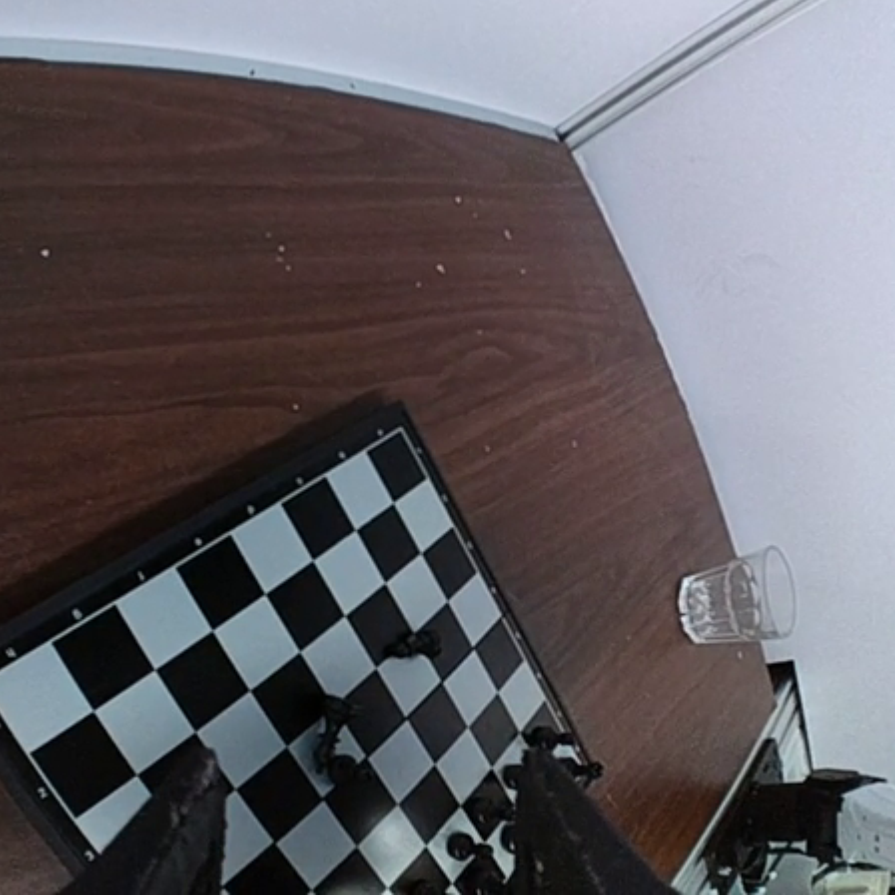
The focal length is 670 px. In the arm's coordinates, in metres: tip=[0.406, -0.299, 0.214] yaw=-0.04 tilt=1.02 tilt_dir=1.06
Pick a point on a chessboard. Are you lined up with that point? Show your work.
Chessboard: at (278, 606)
Where the gripper would land, going straight down: (89, 735)
Error right in the image ≈ 0.081 m
Error up in the image ≈ 0.065 m
Image right, in the arm's axes = (cos(yaw), sin(yaw)) = (cos(-0.04), sin(-0.04)) = (0.999, -0.040)
Image up, in the arm's axes = (-sin(yaw), cos(yaw)) = (0.040, 0.999)
Move = error right × image right + error up × image up = 0.081 × (0.999, -0.040) + 0.065 × (0.040, 0.999) = (0.084, 0.062) m
Goal = tip + move = (0.406, -0.299) + (0.084, 0.062) = (0.490, -0.237) m
Distance to move = √(0.084² + 0.062²) = 0.104 m
Lined up (within 0.02 m)? 0.104 ≥ 0.02, so no
